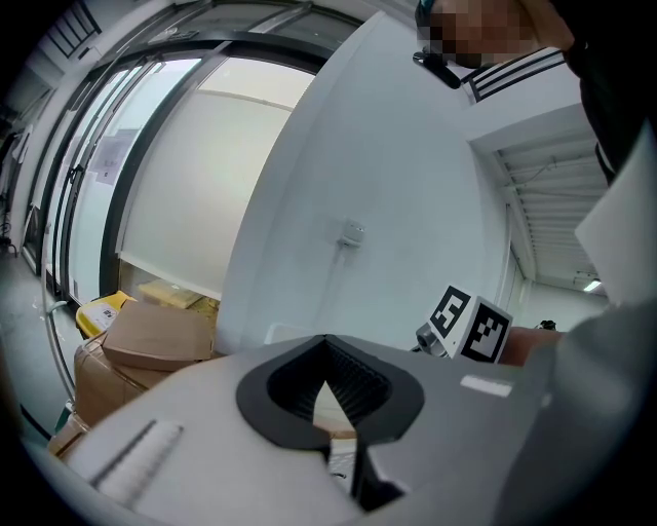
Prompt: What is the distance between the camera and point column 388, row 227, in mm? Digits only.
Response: 618

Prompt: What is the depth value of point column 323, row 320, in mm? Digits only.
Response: 569

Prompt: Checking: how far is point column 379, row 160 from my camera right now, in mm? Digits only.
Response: 582

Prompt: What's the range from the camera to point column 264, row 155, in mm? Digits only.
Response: 740

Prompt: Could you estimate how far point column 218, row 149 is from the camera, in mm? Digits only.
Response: 670

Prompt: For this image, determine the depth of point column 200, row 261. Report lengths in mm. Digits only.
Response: 715

